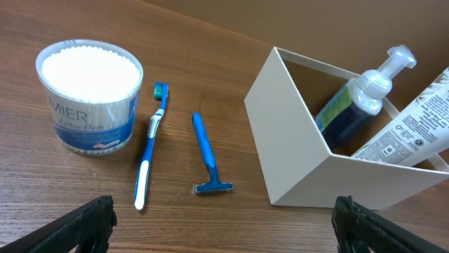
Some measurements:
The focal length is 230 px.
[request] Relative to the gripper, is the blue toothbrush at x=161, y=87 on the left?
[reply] Yes.
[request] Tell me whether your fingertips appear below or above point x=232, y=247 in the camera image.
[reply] Above.
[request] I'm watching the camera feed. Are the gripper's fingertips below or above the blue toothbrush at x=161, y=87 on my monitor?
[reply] Below.
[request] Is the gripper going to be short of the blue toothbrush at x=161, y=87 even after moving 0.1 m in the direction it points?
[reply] Yes.
